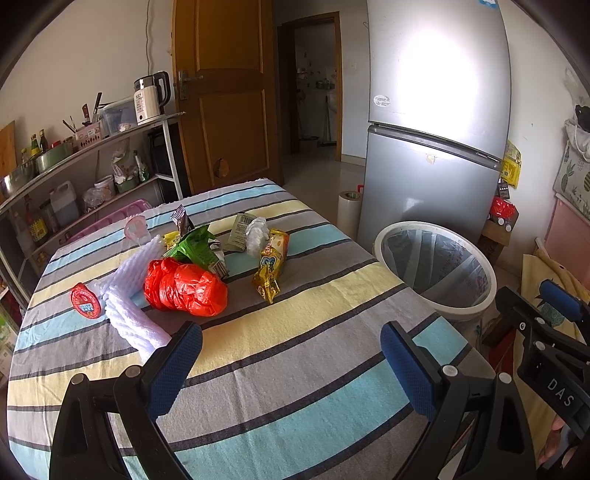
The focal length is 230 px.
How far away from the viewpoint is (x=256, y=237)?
0.273 m

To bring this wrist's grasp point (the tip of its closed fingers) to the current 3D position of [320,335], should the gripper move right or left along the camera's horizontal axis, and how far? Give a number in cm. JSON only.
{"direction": "right", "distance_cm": 2.4}

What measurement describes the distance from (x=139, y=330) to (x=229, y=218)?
9.75 inches

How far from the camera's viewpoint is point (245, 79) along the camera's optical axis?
1094 millimetres

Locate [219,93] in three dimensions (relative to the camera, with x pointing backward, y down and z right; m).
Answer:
(-1.018, -0.964, -0.431)

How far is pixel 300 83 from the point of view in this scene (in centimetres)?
257.5

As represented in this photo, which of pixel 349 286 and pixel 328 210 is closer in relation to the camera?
pixel 349 286

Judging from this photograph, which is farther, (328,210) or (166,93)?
(328,210)

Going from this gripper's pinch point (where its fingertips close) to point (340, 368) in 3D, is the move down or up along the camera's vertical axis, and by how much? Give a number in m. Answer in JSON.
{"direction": "down", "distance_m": 0.053}

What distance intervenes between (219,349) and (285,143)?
3043mm

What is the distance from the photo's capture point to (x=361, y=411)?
133 mm

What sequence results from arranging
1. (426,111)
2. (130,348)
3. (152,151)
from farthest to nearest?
(152,151) > (426,111) > (130,348)

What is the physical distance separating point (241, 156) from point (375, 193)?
0.982 metres

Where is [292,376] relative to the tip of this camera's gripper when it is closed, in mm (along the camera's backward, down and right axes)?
(-29, 57, 0)

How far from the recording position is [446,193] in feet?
1.949

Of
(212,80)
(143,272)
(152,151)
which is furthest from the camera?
(152,151)

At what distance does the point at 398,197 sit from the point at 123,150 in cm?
129.5

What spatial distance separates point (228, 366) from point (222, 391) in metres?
0.023

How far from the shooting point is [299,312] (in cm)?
21.1

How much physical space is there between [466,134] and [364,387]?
726 mm

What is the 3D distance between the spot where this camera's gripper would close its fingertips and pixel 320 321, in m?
0.078

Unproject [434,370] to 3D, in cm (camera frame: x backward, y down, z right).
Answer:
(-6.5, 4.2, 5.3)

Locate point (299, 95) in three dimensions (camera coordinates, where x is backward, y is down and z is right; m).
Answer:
(-2.666, -2.357, 0.096)

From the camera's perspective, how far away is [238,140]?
4.271 feet

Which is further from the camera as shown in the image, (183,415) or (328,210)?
(328,210)

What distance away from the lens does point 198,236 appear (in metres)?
0.236

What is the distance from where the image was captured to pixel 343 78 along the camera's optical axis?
1.887m
